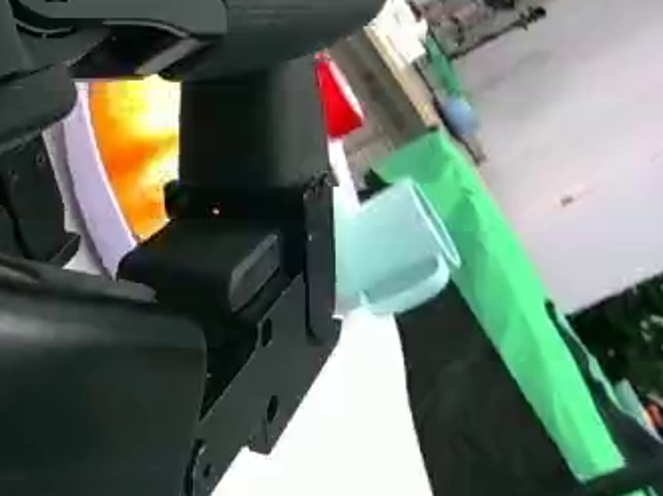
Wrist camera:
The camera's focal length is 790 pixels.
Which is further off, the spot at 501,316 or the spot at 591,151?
the spot at 591,151

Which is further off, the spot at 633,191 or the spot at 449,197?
the spot at 633,191

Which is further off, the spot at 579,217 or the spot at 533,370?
the spot at 579,217

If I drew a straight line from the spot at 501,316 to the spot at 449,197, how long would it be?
~0.23 m

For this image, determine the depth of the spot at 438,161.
~1.23 m

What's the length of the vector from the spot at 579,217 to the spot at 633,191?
~0.17 m

